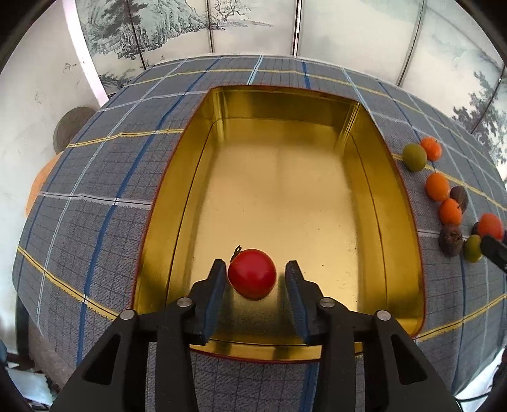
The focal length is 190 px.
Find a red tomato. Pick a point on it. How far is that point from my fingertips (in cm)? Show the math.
Where the fingertips would meet: pixel (253, 265), depth ≈ 13.1 cm
Red tomato: pixel (252, 271), depth ≈ 11.3 cm
Ahead = object depth - fingertip depth = 11.3 - 13.1 = -1.8 cm
Right of the fingertips ≈ -0.1 cm
Down from the fingertips ≈ -0.1 cm
Distance = √(ahead² + right² + down²) = √((-1.8)² + (-0.1)² + (-0.1)²) = 1.8 cm
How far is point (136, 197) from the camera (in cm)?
17.2
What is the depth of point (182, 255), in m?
0.14
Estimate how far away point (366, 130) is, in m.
0.17
